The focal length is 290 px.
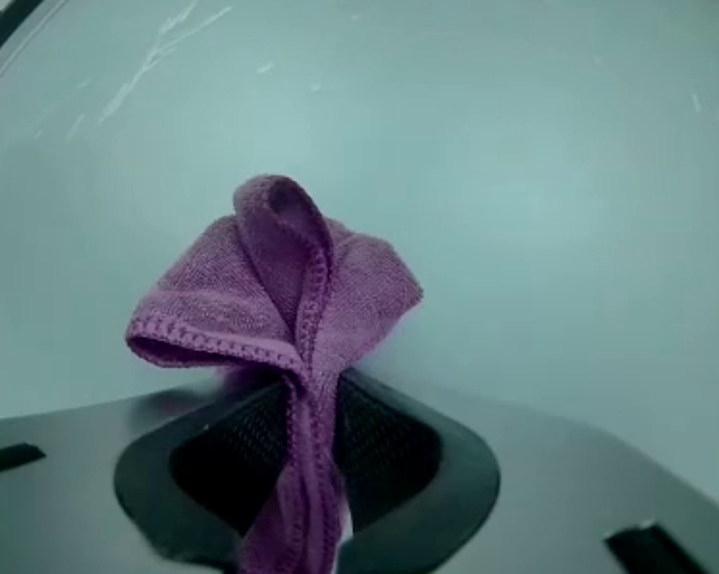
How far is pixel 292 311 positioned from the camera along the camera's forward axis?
0.100m

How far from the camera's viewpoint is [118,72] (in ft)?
0.600

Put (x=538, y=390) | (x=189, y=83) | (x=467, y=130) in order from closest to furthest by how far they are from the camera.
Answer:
(x=538, y=390), (x=467, y=130), (x=189, y=83)

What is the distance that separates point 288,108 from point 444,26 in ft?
0.435

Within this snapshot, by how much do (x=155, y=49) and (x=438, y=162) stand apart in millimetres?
298

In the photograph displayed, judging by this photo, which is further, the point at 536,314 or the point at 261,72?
the point at 261,72

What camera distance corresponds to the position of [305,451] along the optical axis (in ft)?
0.330

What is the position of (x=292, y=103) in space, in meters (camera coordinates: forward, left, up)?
(0.152, 0.040, 0.113)

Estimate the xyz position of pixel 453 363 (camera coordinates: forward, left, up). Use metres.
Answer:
(0.123, -0.040, -0.032)

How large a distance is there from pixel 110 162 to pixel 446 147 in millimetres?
237

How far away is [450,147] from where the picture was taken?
13.9 centimetres

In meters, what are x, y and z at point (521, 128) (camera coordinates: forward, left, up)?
(0.138, -0.093, 0.083)

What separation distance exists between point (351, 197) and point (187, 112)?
143 millimetres

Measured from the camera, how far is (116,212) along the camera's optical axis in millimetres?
149

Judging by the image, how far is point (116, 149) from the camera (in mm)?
161

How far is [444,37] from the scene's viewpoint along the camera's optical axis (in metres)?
0.153

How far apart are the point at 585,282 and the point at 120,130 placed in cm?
32.5

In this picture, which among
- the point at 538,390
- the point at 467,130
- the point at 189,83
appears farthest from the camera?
the point at 189,83

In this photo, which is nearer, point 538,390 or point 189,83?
point 538,390

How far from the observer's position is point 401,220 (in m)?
0.135

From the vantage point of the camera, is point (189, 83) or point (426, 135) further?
point (189, 83)

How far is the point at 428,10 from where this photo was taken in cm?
16.0

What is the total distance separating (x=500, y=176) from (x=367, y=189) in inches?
2.68
